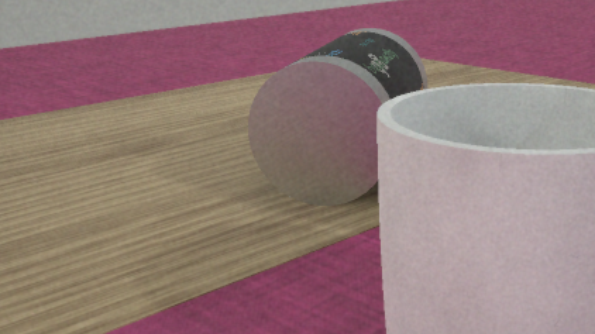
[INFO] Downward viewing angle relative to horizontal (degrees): 18
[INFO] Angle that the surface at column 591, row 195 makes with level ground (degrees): 90
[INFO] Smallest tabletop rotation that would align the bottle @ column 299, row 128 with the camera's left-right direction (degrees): 72
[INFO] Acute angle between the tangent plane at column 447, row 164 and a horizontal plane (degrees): 90
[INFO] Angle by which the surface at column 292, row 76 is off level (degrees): 90
